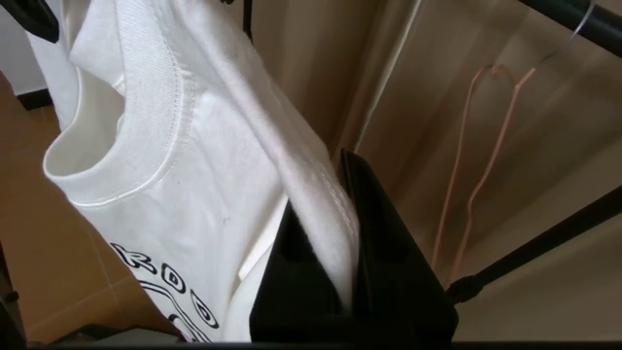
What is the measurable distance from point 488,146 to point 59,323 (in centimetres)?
147.1

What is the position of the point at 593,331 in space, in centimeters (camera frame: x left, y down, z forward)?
(-55.0, 30.2, 60.4)

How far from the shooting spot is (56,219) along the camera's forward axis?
1328mm

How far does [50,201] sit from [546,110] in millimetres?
1769

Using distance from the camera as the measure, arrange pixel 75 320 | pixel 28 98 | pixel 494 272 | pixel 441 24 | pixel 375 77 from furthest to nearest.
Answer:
pixel 28 98 → pixel 75 320 → pixel 375 77 → pixel 441 24 → pixel 494 272

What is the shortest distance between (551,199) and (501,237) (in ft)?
0.500

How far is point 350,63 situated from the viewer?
868 mm

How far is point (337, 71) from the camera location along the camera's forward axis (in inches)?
35.35

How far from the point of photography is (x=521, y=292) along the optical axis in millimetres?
731

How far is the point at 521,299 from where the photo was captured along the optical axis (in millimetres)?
736

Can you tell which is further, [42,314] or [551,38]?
[42,314]

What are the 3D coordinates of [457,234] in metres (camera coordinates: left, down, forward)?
(-0.381, 0.153, 0.809)

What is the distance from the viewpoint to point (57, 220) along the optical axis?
1326 mm

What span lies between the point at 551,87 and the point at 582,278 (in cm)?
37.4

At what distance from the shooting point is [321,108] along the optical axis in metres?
1.029

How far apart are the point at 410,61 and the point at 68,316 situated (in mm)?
1401

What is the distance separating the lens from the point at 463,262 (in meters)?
0.810

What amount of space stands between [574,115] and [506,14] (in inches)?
7.73

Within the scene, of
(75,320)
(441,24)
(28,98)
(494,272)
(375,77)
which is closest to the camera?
(494,272)

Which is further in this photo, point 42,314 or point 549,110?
point 42,314

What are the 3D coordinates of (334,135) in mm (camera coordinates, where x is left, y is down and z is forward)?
(-85, -136, 1076)

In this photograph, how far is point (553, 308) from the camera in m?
0.665

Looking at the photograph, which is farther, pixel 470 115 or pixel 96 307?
pixel 96 307
